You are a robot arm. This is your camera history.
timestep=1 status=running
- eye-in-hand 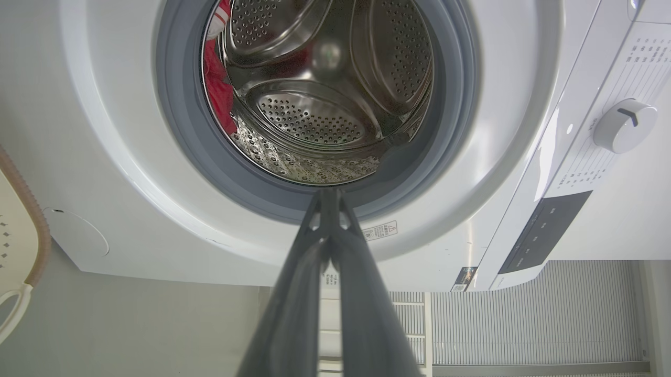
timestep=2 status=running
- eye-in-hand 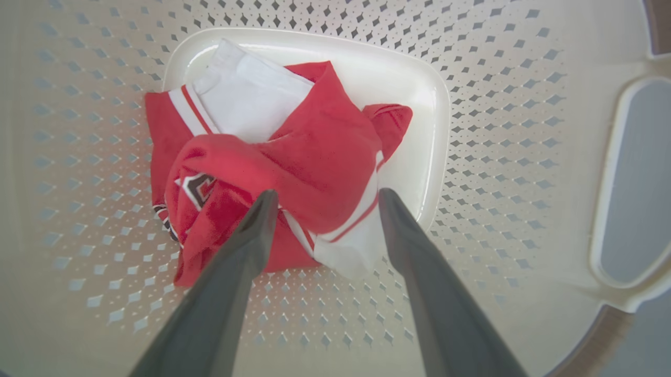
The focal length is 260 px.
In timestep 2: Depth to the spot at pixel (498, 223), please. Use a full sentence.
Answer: Relative to the camera, the spot at pixel (498, 223) sits at a depth of 0.195 m.
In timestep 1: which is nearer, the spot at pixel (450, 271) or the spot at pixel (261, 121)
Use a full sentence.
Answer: In the depth comparison of the spot at pixel (450, 271) and the spot at pixel (261, 121), the closer one is the spot at pixel (450, 271).
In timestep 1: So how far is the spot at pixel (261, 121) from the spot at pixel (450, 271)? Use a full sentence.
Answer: Going straight from the spot at pixel (261, 121) to the spot at pixel (450, 271) covers 0.579 m.
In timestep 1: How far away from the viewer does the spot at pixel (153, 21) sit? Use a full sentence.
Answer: The estimated depth of the spot at pixel (153, 21) from the camera is 0.246 m.
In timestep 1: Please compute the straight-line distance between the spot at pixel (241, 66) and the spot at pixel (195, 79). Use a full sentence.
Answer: distance from the spot at pixel (241, 66) to the spot at pixel (195, 79) is roughly 0.353 m
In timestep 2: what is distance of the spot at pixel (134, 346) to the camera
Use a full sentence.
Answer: The estimated depth of the spot at pixel (134, 346) from the camera is 0.126 m.
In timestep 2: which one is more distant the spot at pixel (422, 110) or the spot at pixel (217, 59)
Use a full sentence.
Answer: For the spot at pixel (422, 110) versus the spot at pixel (217, 59), the deeper object is the spot at pixel (422, 110).
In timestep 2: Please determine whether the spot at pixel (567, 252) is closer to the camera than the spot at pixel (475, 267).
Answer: yes
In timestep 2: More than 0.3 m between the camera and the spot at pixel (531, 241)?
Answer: no
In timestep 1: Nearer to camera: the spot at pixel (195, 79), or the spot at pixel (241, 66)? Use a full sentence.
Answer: The nearer to the camera, of the spot at pixel (195, 79) and the spot at pixel (241, 66), is the spot at pixel (195, 79).
